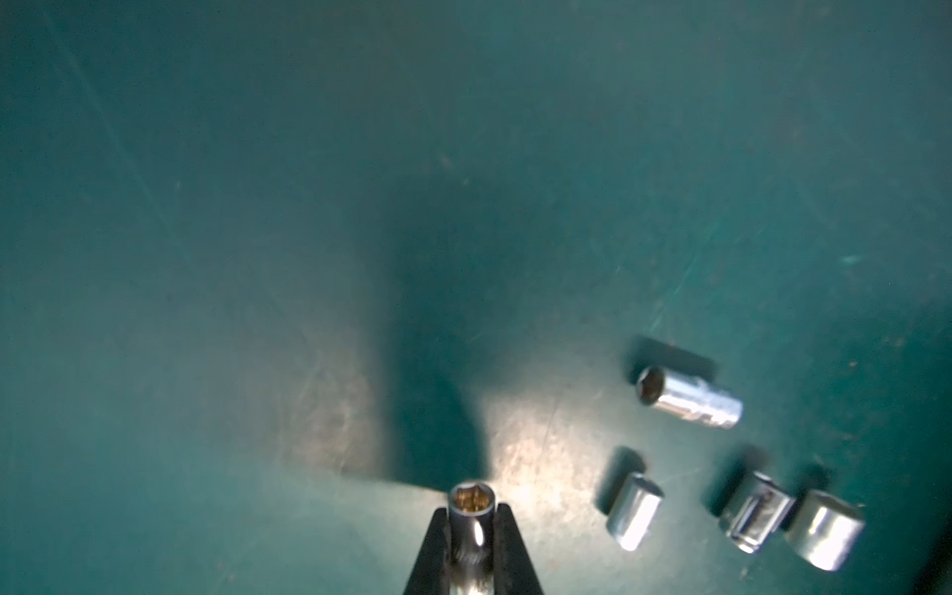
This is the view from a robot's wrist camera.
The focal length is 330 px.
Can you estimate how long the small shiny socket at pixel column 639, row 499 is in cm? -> 2.1 centimetres.
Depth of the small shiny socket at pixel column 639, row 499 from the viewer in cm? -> 10.1 centimetres.
